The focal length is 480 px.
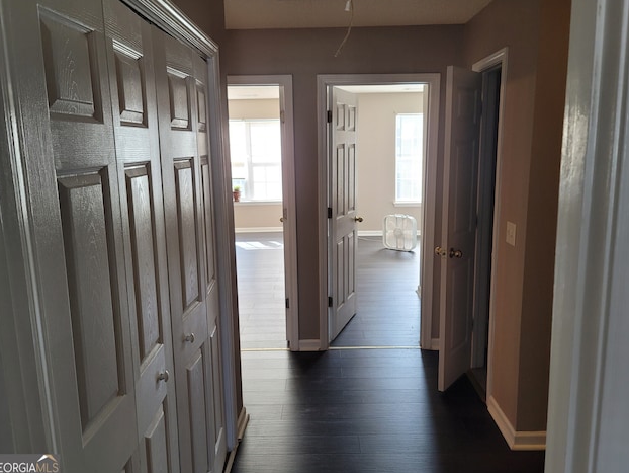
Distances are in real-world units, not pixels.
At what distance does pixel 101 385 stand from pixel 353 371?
2599 mm

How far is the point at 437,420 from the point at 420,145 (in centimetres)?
615

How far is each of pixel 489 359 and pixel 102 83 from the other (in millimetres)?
2640

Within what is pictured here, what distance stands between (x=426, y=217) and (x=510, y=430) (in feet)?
5.31

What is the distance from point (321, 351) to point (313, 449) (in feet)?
4.09

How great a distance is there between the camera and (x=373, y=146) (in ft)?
27.0

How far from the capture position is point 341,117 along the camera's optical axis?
3.82 meters

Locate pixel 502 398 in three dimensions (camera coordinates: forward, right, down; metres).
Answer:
(2.77, 1.08, 0.93)

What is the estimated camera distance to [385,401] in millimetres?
3039

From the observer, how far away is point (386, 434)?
2696 mm

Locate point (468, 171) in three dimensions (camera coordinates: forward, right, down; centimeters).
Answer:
(307, 98, -41)

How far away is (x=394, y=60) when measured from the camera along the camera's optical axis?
3.43m

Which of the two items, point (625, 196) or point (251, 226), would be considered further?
point (251, 226)

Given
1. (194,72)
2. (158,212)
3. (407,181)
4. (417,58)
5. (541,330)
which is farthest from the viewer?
(407,181)

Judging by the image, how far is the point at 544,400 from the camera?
256 cm

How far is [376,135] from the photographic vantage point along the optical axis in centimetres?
821

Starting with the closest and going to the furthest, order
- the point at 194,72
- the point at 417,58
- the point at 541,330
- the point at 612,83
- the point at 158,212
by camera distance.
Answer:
the point at 612,83 < the point at 158,212 < the point at 194,72 < the point at 541,330 < the point at 417,58

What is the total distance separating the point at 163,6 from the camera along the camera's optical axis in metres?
1.46

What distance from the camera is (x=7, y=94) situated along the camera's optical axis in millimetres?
704

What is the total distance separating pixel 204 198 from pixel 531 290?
1.67m

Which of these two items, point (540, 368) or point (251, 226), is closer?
point (540, 368)

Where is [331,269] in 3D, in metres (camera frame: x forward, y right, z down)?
(3.85, 0.13, 0.27)

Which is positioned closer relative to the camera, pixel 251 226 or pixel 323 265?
pixel 323 265
